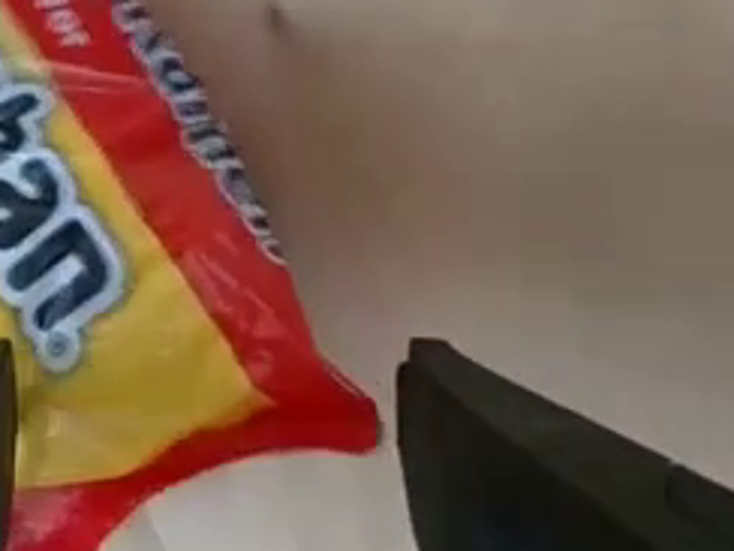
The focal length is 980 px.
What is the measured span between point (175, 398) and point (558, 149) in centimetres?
5.5

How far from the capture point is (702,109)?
120 millimetres

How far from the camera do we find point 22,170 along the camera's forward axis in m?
0.10

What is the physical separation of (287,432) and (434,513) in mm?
17

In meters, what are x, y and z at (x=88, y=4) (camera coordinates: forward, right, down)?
(0.103, -0.030, -0.030)

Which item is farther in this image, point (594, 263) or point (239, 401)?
point (594, 263)

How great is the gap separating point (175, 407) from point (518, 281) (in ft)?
0.16

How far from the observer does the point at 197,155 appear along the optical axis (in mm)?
105

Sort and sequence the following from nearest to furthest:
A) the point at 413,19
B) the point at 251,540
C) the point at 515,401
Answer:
the point at 515,401 < the point at 413,19 < the point at 251,540

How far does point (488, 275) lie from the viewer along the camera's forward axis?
0.430ft

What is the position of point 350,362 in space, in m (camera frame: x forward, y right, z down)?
(0.139, -0.003, 0.012)

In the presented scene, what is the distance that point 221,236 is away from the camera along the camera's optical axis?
0.342 ft

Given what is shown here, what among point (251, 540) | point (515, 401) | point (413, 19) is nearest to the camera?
point (515, 401)

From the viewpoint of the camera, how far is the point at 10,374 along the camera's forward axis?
0.09m

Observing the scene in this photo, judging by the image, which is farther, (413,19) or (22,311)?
(413,19)

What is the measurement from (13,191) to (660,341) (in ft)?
0.26

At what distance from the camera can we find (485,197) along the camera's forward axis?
128 mm

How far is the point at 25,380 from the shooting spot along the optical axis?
4.01 inches

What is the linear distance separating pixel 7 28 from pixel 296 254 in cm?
5.2

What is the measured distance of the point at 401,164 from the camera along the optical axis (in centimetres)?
12.9

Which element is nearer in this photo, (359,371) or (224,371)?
(224,371)

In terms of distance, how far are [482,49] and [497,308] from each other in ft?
0.11

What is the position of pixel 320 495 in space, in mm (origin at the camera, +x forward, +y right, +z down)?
(147, -7, 32)
